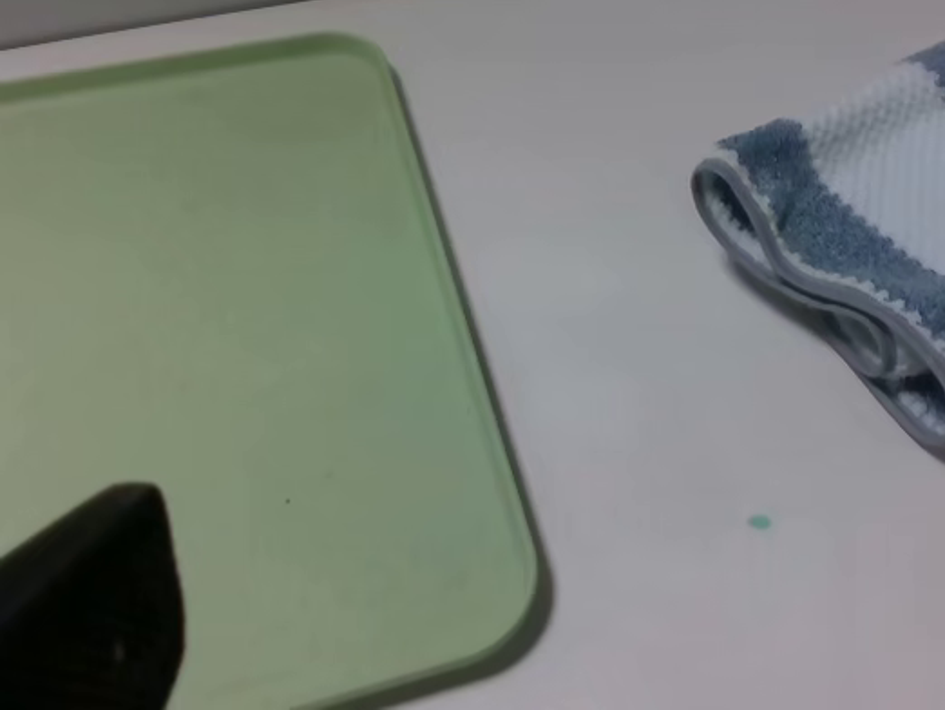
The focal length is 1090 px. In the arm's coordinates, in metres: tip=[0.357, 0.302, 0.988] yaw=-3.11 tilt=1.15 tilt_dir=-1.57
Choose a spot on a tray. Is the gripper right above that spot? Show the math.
Tray: pixel (216, 348)
Where the gripper would land: below the image
Error right in the image: about -0.147 m
Error up in the image: about 0.240 m
Image right, in the arm's axes = (cos(yaw), sin(yaw)) = (cos(-3.11), sin(-3.11)) = (-1.000, -0.032)
Image up, in the arm's axes = (-sin(yaw), cos(yaw)) = (0.032, -1.000)
Move = error right * image right + error up * image up = -0.147 * (-1.000, -0.032) + 0.240 * (0.032, -1.000) = (0.155, -0.235) m
New position = tip + move = (0.357, 0.302) + (0.155, -0.235) = (0.512, 0.067) m
Length of the move = sqrt(0.155^2 + (-0.235)^2) = 0.282 m
Lined up (within 0.02 m)? 0.282 >= 0.02, so no
